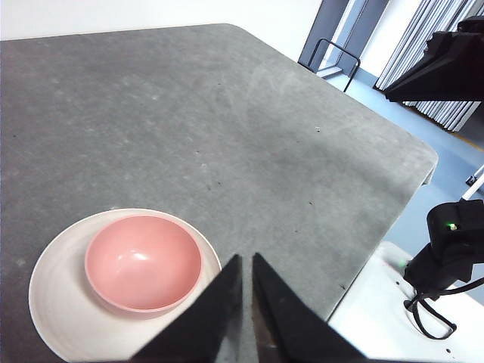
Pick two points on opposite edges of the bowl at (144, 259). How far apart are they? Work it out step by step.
Real size ~ 12.5 cm
Opposite edges: (85, 265), (200, 265)
Size in the image = 200 - 85 = 115 px
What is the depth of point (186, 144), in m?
0.619
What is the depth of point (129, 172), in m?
0.525
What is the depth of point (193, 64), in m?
0.861
